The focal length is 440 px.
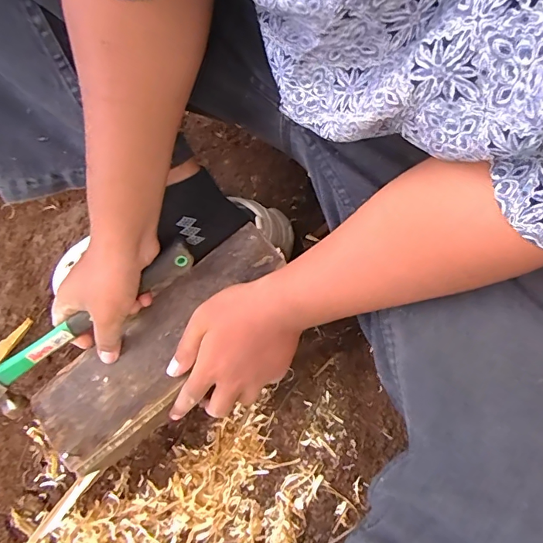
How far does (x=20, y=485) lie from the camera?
22.07 inches

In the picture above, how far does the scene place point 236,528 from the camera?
1.607 feet

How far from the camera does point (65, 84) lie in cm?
36.1

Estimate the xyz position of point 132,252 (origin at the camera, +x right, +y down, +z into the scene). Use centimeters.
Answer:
(-12.0, -1.6, 38.0)

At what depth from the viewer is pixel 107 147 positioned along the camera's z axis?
0.327 metres

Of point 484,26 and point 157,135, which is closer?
point 484,26

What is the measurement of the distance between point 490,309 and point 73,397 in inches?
15.12

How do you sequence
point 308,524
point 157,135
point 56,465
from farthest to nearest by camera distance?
point 56,465, point 308,524, point 157,135

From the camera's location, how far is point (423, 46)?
19.1 centimetres

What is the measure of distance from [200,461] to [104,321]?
212mm

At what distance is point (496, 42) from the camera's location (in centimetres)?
16.2

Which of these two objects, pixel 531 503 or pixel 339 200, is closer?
pixel 531 503

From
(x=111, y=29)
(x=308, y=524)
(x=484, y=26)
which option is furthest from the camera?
(x=308, y=524)

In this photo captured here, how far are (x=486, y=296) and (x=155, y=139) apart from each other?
26.6 centimetres

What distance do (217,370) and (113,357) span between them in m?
0.115

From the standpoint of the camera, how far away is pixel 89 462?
1.404ft

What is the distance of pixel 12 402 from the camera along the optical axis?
1.514 ft

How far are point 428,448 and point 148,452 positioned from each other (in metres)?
0.356

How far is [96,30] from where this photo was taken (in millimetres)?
283

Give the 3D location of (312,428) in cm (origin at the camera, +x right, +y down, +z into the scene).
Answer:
(4.7, 17.7, 49.5)

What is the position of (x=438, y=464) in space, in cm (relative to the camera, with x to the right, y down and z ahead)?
(11.0, 12.7, 28.9)

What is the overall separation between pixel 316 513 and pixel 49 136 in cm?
46.8

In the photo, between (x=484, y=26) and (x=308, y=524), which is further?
(x=308, y=524)
